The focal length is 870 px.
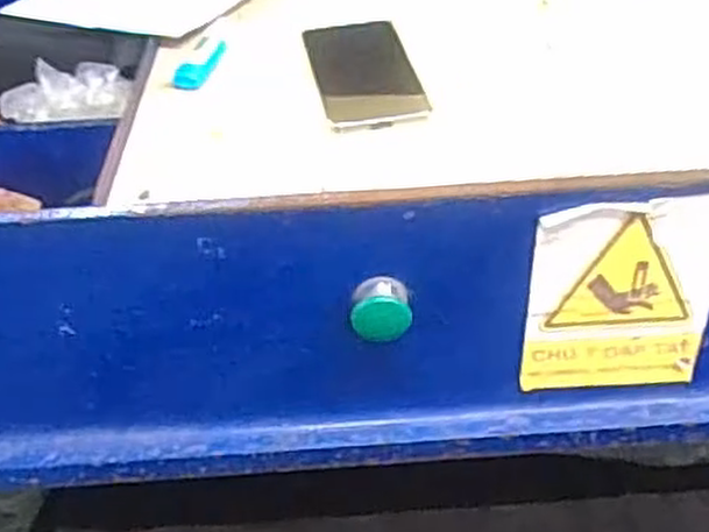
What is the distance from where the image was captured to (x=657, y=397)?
648 millimetres

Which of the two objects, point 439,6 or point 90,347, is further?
point 439,6

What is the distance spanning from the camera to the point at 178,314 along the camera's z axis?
1.945 ft

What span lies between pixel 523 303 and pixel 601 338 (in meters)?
0.072

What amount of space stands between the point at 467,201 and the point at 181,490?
424 mm

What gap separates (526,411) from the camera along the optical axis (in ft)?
2.124

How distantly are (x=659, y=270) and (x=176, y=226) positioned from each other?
0.317 meters

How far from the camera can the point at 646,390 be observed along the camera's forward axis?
0.648 meters

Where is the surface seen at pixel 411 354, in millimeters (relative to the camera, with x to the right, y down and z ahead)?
(41, 63, 624)

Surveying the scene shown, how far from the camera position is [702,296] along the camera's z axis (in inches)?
23.49

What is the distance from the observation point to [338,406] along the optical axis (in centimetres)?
65.0

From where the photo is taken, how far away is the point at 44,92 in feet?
2.279

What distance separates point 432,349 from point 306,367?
9.1 centimetres

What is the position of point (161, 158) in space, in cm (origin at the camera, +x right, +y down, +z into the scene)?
(-12.9, -7.2, 58.7)

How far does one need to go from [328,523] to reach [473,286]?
0.256 metres

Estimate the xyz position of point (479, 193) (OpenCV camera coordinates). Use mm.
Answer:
(77, -45, 538)

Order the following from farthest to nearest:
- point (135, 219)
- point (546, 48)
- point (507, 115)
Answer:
point (546, 48) > point (507, 115) > point (135, 219)

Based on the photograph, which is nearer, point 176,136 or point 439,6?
point 176,136

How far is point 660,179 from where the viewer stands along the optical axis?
532mm

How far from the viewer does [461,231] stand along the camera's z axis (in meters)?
0.555

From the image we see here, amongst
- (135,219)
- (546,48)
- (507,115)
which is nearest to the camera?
(135,219)

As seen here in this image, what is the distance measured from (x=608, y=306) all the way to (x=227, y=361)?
27.0 cm

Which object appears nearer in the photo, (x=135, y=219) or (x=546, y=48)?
(x=135, y=219)
